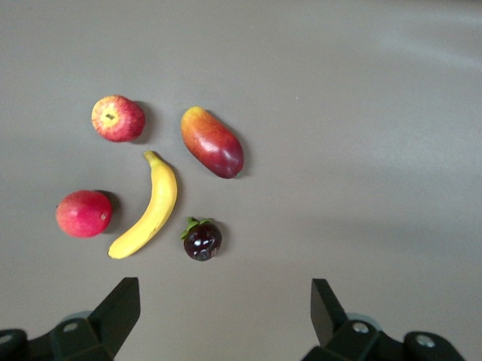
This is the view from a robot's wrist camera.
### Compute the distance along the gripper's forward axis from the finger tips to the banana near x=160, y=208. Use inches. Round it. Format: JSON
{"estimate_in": 12}

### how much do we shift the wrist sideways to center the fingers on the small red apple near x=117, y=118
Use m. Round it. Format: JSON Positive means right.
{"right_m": -0.17}

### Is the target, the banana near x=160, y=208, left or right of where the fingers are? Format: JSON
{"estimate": "left"}

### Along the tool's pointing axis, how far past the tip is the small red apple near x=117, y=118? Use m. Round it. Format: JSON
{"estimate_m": 0.27}

